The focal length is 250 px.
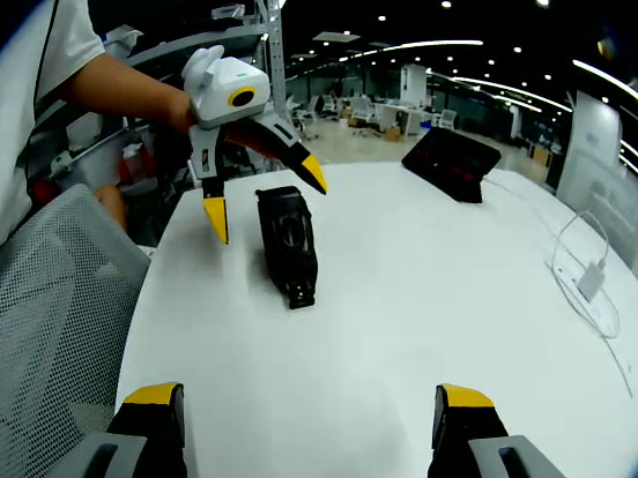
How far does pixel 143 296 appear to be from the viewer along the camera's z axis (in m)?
0.236

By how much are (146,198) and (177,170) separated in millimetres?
226

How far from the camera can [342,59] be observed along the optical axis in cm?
433.9

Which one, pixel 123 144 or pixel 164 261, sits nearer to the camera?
pixel 164 261

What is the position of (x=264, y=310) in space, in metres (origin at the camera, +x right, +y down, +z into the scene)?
(-0.051, 0.066, 0.217)

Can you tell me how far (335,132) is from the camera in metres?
4.194

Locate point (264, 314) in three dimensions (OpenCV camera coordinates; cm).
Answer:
(-5.0, 6.9, 21.2)

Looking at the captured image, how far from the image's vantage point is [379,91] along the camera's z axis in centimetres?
474.7

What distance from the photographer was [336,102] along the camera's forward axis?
475.3cm

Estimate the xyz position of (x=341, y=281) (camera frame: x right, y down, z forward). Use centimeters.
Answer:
(2.3, 4.3, 24.6)

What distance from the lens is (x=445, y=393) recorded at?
8.6 centimetres

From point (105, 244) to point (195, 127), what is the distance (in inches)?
7.44

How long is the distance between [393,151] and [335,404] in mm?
3508

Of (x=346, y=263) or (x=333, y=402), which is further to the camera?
(x=346, y=263)

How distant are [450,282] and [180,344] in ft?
0.919

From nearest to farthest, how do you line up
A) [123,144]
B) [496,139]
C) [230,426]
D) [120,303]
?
[230,426], [120,303], [123,144], [496,139]

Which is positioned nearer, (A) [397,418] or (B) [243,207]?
(A) [397,418]

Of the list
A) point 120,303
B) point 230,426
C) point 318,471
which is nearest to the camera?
point 318,471

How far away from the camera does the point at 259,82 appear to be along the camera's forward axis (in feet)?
0.651

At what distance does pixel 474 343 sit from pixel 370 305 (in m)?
0.108

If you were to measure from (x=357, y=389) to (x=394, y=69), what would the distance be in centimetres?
604.8

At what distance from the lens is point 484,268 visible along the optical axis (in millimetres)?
253

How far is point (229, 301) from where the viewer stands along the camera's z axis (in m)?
0.227
